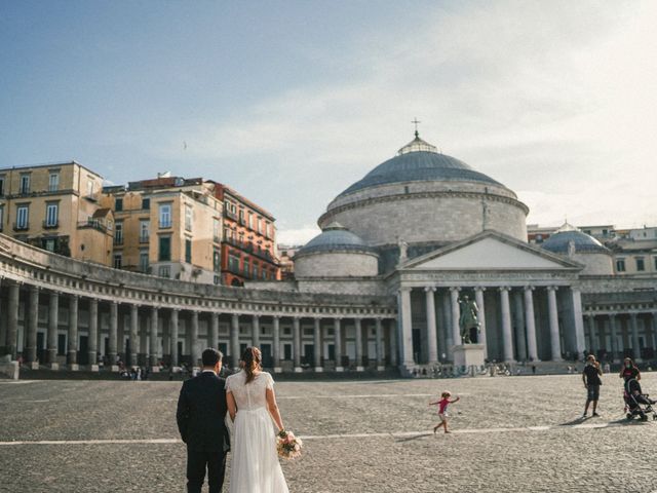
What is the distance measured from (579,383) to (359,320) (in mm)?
34604

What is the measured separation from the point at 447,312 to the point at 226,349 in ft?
71.1

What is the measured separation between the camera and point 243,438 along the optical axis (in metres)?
8.45

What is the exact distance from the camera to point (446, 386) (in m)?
35.3

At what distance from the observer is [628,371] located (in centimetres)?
1980

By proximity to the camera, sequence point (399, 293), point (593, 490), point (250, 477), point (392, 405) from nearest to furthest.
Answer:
point (250, 477) → point (593, 490) → point (392, 405) → point (399, 293)

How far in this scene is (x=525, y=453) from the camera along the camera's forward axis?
532 inches

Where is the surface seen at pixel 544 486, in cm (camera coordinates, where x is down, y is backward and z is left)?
(366, -1057, -330)

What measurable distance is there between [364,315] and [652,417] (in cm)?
4947

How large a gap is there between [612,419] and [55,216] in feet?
166

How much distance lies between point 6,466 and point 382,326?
196 feet

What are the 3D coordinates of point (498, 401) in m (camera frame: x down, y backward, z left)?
(5.53, -24.77, -6.08)

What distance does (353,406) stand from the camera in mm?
23906

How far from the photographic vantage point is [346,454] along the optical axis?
45.6ft

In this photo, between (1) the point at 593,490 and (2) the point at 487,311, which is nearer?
(1) the point at 593,490

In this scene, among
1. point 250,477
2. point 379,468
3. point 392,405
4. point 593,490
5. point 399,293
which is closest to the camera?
point 250,477

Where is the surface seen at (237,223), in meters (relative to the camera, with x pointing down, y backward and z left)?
(-2.60, -77.94, 10.24)

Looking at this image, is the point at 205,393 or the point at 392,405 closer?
the point at 205,393

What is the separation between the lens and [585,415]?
19.6m

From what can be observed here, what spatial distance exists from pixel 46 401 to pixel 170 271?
4085cm

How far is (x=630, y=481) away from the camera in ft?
35.2

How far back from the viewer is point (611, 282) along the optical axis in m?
78.0
